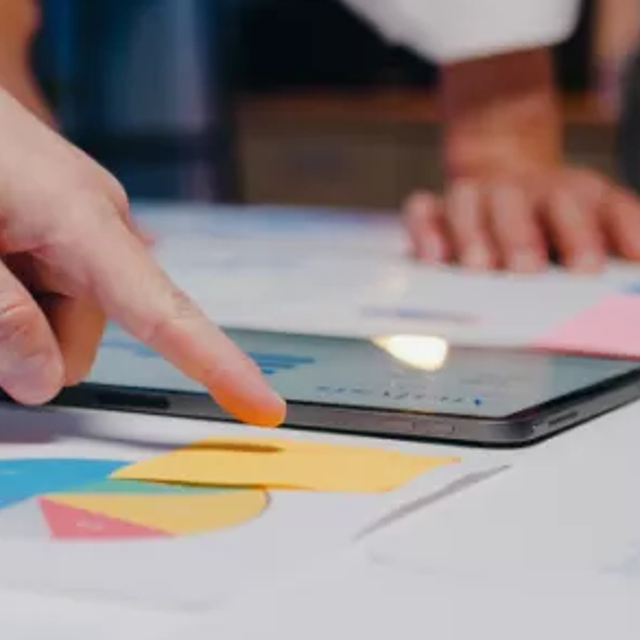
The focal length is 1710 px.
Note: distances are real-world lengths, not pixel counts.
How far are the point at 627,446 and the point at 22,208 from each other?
0.23m

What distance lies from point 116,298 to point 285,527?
5.6 inches

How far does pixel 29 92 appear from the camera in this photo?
1.34 meters

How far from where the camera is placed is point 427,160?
2.79 meters

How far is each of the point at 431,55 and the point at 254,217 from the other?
195 millimetres

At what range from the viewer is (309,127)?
291cm

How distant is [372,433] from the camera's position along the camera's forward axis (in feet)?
2.02

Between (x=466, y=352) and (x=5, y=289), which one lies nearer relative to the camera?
(x=5, y=289)

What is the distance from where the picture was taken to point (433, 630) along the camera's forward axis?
41 cm

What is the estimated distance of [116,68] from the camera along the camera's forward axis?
2040mm

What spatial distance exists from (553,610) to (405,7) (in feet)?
3.32

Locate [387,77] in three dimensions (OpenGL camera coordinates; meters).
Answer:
(0.12, 0.45, -3.14)

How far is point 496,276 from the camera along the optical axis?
107 cm

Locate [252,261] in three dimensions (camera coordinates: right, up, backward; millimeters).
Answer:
(-44, 39, -1130)

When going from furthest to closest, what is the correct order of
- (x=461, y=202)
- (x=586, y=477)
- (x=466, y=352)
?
(x=461, y=202) → (x=466, y=352) → (x=586, y=477)

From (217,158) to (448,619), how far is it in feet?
5.75

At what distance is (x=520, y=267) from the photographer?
1.08 meters

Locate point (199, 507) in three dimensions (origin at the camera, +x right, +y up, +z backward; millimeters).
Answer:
(-36, -56, -518)

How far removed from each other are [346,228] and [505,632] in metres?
0.93

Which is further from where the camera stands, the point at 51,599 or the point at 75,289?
the point at 75,289

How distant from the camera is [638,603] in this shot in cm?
43

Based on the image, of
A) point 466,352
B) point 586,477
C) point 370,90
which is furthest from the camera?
point 370,90

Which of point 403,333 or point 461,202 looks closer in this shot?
point 403,333
